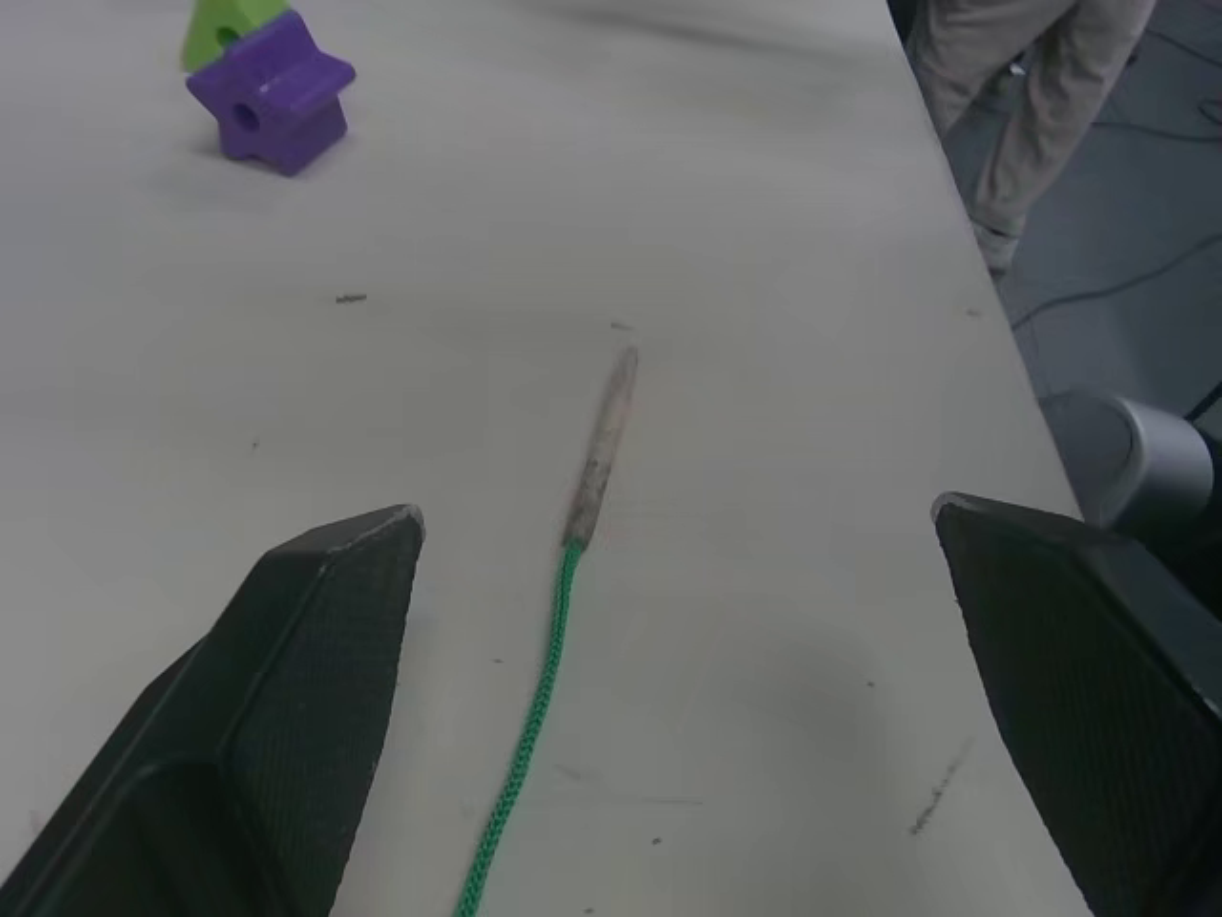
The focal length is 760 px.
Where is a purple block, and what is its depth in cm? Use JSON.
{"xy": [272, 100], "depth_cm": 18.6}
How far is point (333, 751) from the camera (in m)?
0.071
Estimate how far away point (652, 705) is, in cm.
11.6
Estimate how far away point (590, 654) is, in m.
0.121
